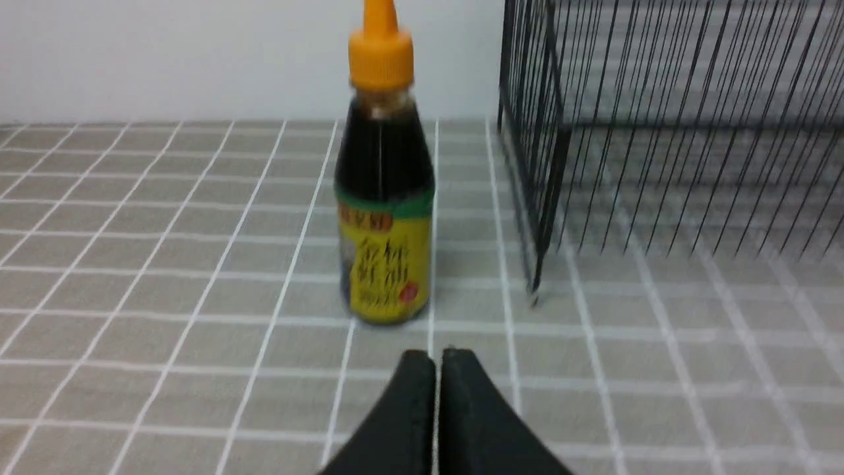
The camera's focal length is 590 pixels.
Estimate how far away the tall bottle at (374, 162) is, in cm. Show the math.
Physical size ≈ 4.7 cm
Endpoints: (337, 162), (430, 162)
Size in pixels = 430 - 337 = 93 px
Distance from the camera = focal length · physical size / size in pixels = 590 · 4.7 / 93 = 29.8 cm
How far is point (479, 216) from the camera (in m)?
0.46
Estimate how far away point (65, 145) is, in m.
0.52
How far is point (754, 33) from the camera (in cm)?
53.9
